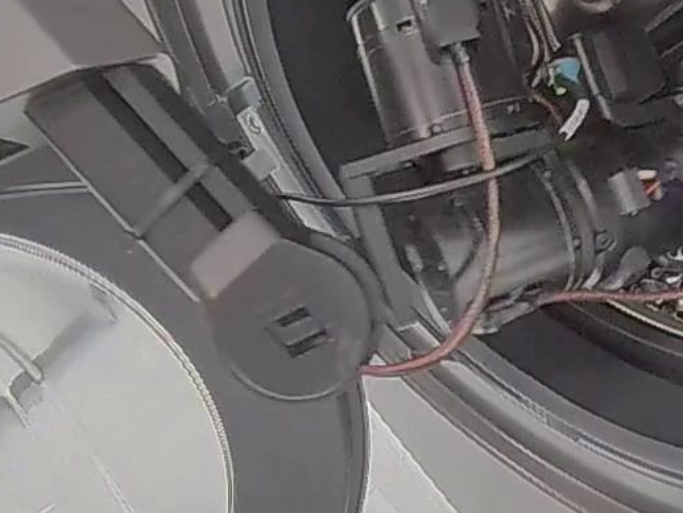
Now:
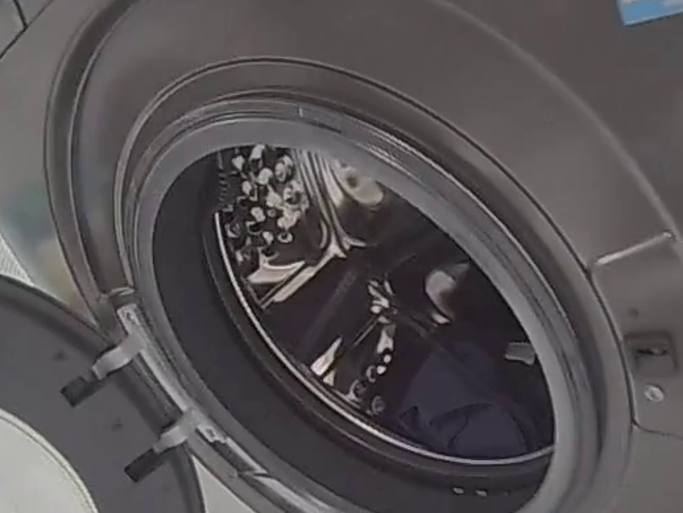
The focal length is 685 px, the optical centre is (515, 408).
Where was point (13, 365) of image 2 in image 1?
[86, 200]
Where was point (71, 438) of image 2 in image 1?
[170, 295]
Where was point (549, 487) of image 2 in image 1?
out of view
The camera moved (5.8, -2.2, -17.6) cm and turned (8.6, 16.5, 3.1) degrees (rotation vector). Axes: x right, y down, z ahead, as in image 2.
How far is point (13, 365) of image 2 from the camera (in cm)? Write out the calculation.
In image 1: (86, 200)
Lens distortion: too large to triangulate
Estimated depth ≈ 40.7 cm
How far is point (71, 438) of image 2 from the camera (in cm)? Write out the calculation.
In image 1: (170, 295)
Lens distortion: too large to triangulate
Estimated depth ≈ 44.4 cm
